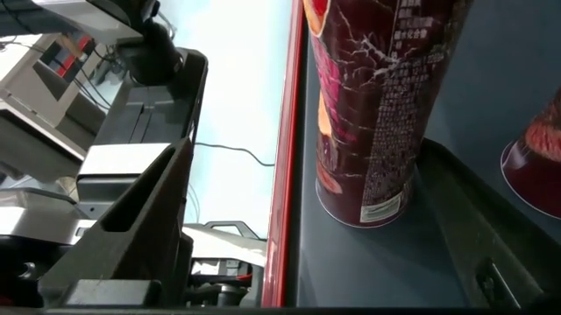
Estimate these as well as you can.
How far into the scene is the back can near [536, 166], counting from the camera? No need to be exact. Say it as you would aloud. Seventeen centimetres.
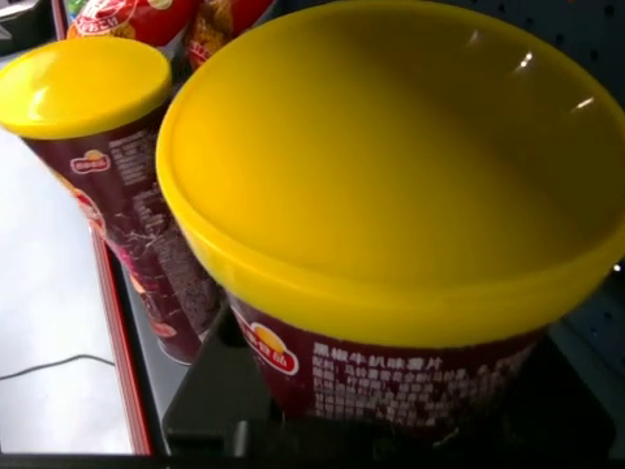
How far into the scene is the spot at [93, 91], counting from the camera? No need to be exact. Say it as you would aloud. Nineteen centimetres.
